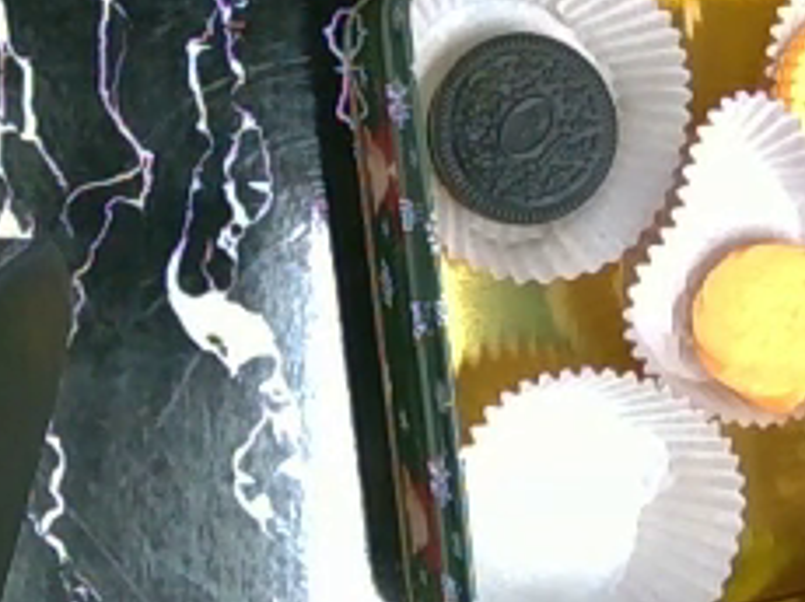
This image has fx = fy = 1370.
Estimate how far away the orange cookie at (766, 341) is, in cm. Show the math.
Physical size ≈ 4.1 cm
Opposite edges: (760, 242), (771, 410)
Apparent size = √((771 − 760)² + (410 − 242)²) = 168 px
Depth = focal length × physical size / apparent size = 1370 × 4.1 / 168 = 33.4 cm
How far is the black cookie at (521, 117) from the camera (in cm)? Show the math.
Physical size ≈ 4.5 cm
Opposite edges: (521, 33), (521, 222)
Apparent size = 222 − 33 = 189 px
Depth = focal length × physical size / apparent size = 1370 × 4.5 / 189 = 32.6 cm
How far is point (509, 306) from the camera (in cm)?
32.7
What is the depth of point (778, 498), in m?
0.334
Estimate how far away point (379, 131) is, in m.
0.304
